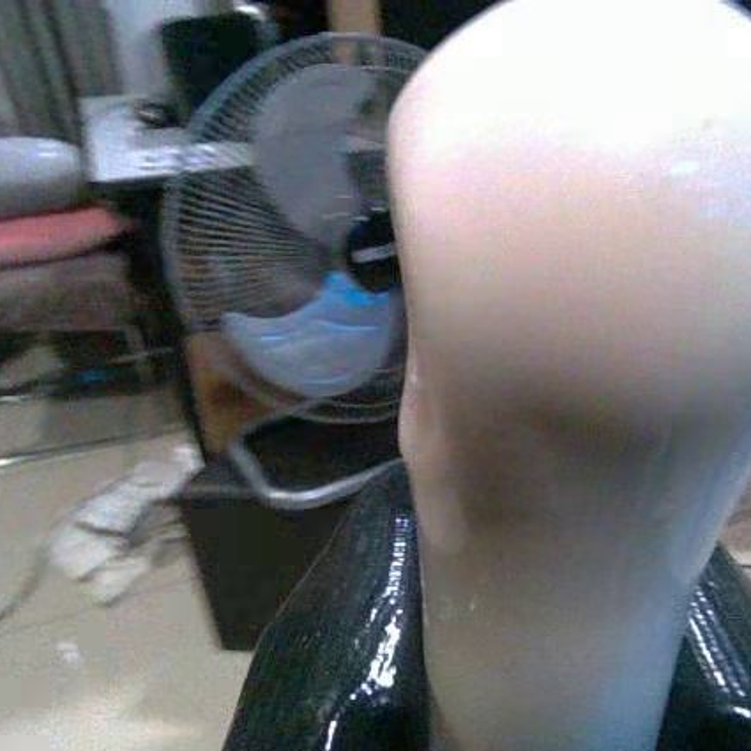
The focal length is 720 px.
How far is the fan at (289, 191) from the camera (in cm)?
75.1
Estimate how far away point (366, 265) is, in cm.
76.8
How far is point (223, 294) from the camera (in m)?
0.772
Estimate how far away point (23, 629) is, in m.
1.038
